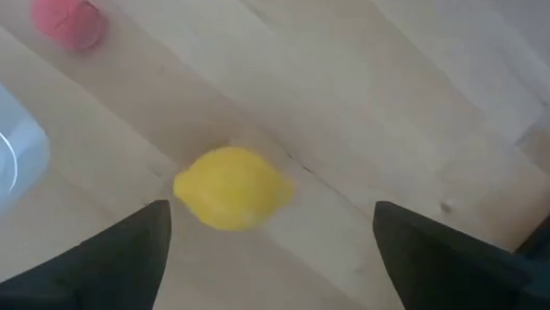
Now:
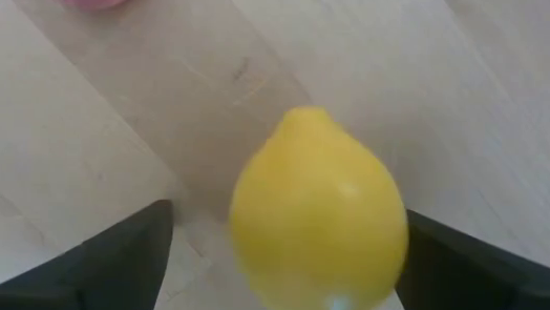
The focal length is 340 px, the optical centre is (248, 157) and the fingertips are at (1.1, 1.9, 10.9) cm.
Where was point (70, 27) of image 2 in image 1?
[71, 63]
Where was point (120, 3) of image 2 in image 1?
[93, 44]
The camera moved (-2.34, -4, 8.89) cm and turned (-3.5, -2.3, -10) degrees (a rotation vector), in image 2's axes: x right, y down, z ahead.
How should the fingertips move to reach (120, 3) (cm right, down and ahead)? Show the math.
Match in image 1: (93, 44)
Lens distortion: small
Corrected for the turn = (93, 44) rotated by (3.5, 2.3, 10) degrees = (129, -2)
Shift in x = 129 - 120 = 9 px, too small to triangulate
Depth by eye: about 9.4 cm
Right of the camera = (x - centre x) * depth / focal length = (120 - 248) * 9.4 / 340 = -3.5 cm
Down from the camera = (y - centre y) * depth / focal length = (3 - 157) * 9.4 / 340 = -4.3 cm
Offset = (right, down, depth) - fingertips = (-3.5, -4.3, 9.4) - (1.1, 1.9, 10.9) = (-4.6, -6.2, -1.5) cm
Between the fingers? no
